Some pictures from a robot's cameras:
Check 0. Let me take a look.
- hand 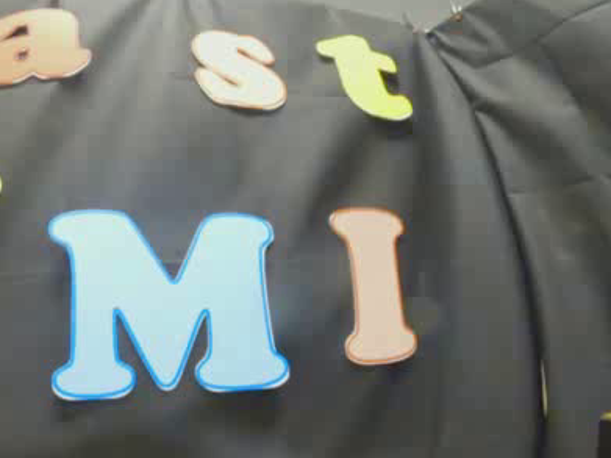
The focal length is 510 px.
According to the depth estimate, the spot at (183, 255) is 90.4 cm from the camera.
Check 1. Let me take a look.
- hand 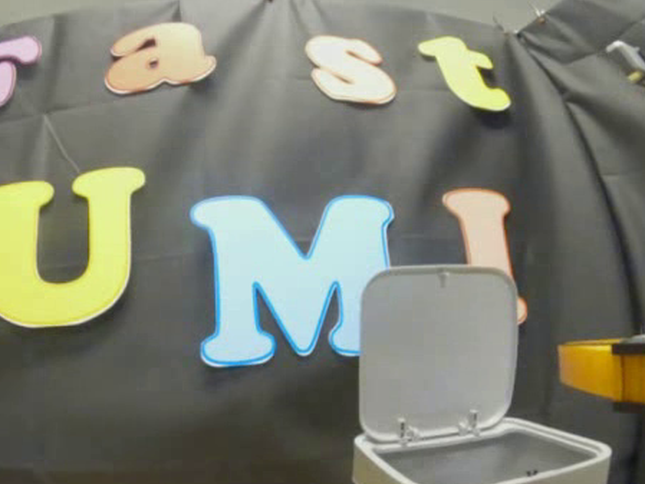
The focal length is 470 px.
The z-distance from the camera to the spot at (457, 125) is 115.5 cm.
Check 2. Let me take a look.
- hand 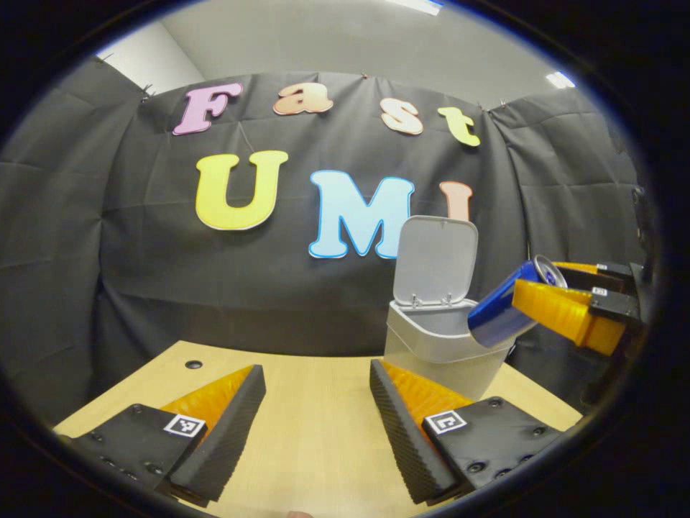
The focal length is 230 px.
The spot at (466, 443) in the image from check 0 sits 103.9 cm from the camera.
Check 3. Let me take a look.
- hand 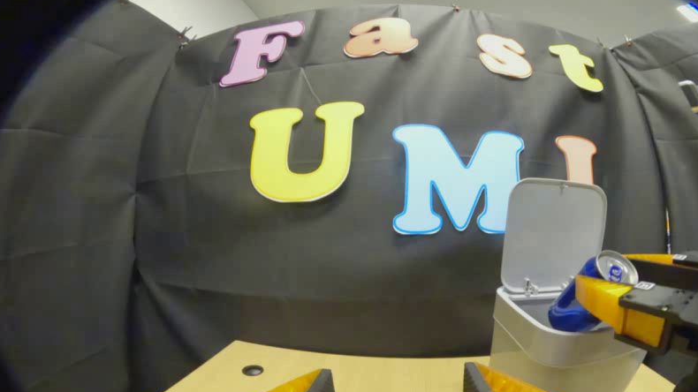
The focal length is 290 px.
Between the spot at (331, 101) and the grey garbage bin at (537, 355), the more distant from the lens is the spot at (331, 101).
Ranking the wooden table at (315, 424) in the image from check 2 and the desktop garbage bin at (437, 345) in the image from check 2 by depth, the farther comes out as the wooden table.
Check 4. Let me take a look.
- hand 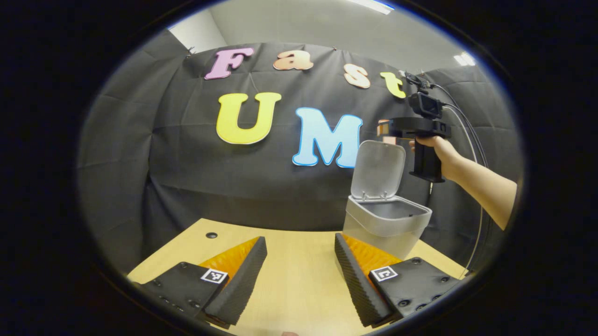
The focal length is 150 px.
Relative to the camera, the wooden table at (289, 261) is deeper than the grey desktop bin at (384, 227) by 22.4 cm.
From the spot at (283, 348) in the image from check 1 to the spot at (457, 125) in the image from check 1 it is 79.6 cm.
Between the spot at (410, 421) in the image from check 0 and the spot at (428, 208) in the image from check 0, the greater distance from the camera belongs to the spot at (428, 208) in the image from check 0.
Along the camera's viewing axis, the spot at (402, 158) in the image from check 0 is 125.9 cm out.
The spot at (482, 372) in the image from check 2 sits 32.4 cm from the camera.
